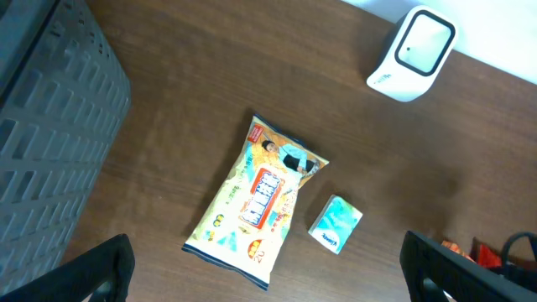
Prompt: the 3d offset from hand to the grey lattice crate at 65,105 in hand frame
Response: left by 177 millimetres / up by 5 millimetres / forward by 158 millimetres

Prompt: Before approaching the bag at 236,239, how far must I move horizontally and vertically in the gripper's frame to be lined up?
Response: left by 48 millimetres / down by 215 millimetres

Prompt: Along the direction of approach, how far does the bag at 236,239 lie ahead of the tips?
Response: approximately 227 millimetres

